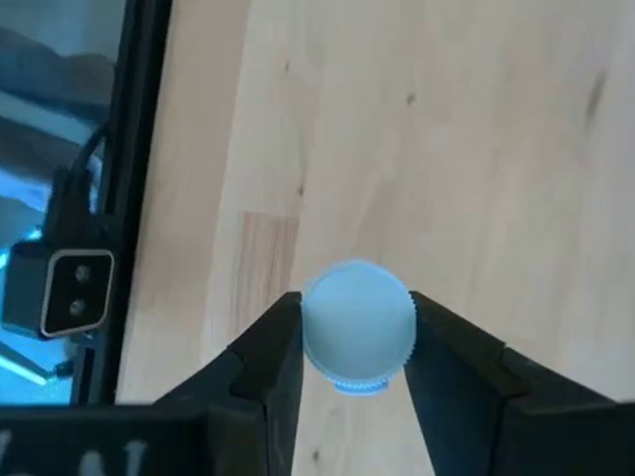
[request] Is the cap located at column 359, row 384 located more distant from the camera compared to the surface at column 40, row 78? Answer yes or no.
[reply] No.
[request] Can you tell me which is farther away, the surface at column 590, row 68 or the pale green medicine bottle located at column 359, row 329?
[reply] Out of the surface at column 590, row 68 and the pale green medicine bottle located at column 359, row 329, the one further from the camera is the surface at column 590, row 68.
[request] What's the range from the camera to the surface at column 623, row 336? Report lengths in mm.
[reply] The depth of the surface at column 623, row 336 is 211 mm.
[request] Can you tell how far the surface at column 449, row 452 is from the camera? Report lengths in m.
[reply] The depth of the surface at column 449, row 452 is 0.077 m.
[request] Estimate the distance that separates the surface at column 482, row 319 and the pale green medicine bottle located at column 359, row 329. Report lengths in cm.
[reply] The segment joining the surface at column 482, row 319 and the pale green medicine bottle located at column 359, row 329 has a length of 14.9 cm.
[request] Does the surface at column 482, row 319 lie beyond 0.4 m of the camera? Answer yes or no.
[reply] No.
